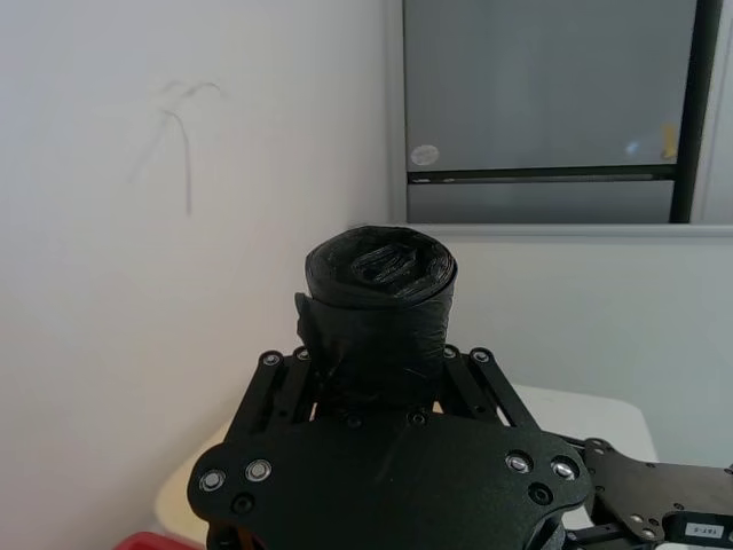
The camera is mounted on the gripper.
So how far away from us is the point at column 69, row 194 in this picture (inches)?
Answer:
14.7
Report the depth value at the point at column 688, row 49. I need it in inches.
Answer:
34.2
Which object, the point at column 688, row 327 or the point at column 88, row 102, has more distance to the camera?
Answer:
point at column 688, row 327
